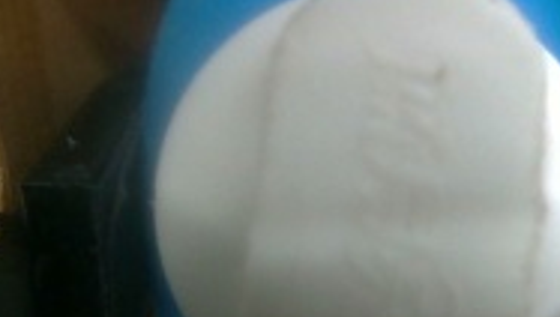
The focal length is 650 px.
measured depth of the point at (396, 225) ... 2.5 inches.
direct distance the point at (408, 225)–the point at (205, 249) ... 0.8 inches.
spatial distance the point at (396, 225) to the point at (450, 154) ... 0.3 inches.
camera depth of the point at (489, 207) ... 2.5 inches.
